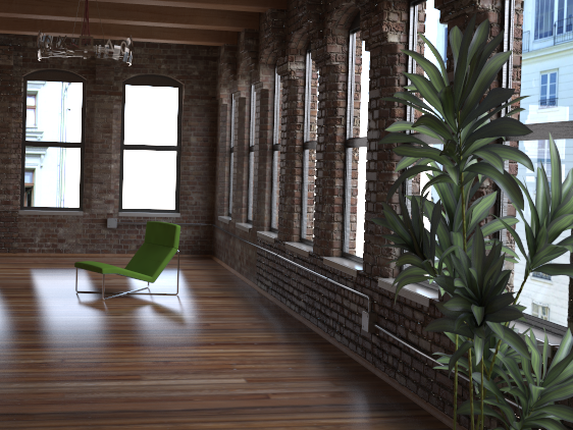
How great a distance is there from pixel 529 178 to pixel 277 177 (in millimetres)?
5970

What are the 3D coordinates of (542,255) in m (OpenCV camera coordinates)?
(1.00, 0.16, 3.56)

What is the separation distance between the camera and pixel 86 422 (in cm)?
512

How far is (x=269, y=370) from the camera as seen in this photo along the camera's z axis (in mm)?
6572

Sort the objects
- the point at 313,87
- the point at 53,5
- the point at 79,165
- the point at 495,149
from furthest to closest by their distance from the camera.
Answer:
the point at 79,165, the point at 53,5, the point at 313,87, the point at 495,149

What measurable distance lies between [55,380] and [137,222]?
26.2ft

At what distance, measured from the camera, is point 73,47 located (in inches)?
284

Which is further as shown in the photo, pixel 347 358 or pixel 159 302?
pixel 159 302

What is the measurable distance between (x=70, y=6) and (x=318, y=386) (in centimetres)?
611

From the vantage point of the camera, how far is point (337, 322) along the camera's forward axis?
24.9 ft

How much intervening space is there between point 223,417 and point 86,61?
397 cm

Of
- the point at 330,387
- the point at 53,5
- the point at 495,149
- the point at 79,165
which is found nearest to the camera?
the point at 495,149

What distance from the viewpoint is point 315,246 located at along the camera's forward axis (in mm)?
8296

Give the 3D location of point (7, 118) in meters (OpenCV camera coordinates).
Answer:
(-4.18, -1.45, 13.42)

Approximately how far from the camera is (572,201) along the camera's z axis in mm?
3425

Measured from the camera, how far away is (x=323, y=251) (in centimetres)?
810

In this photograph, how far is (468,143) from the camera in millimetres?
3530

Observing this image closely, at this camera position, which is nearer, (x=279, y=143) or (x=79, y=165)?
(x=279, y=143)

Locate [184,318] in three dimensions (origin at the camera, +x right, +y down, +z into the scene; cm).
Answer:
(-98, 98, 862)

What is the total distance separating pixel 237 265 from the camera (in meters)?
12.2

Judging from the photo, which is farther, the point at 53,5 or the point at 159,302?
the point at 53,5

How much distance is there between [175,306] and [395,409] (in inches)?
162

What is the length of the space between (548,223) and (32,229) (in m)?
11.2
